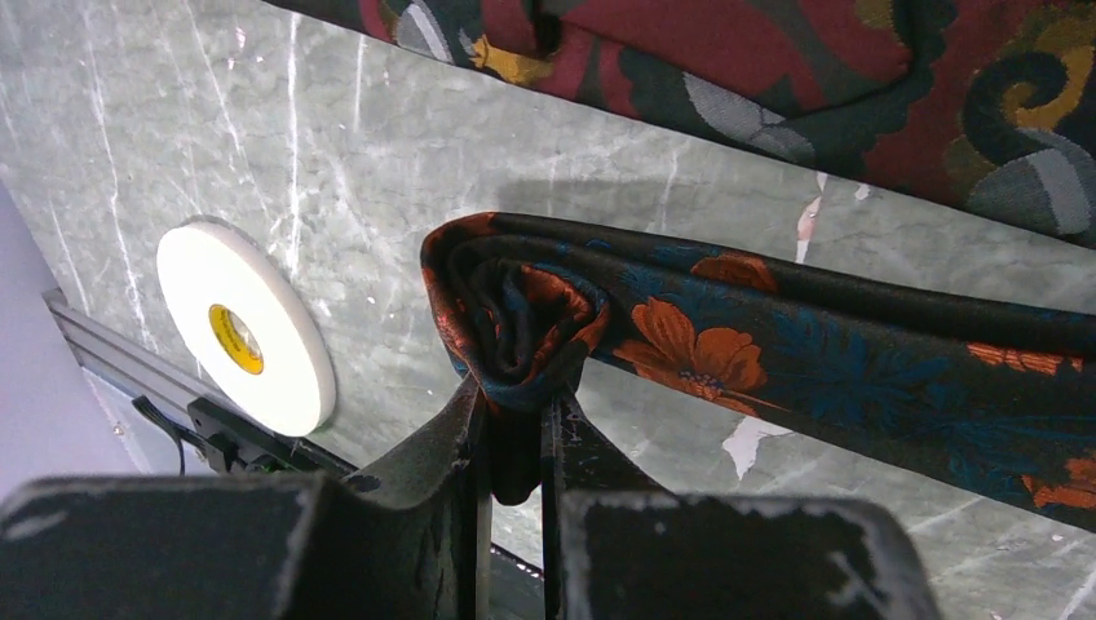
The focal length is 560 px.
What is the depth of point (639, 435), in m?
0.183
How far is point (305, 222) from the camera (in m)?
0.223
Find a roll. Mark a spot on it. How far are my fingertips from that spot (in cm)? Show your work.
Where the fingertips would meet: pixel (523, 379), depth ≈ 14.9 cm
Roll: pixel (268, 361), depth ≈ 27.8 cm
Ahead = object depth - fingertip depth = 27.8 - 14.9 = 12.9 cm
Right of the fingertips ≈ -13.3 cm
Down from the fingertips ≈ 0.6 cm
Straight-line distance = √(ahead² + right² + down²) = √(12.9² + (-13.3)² + 0.6²) = 18.5 cm
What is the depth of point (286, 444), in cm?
33.3
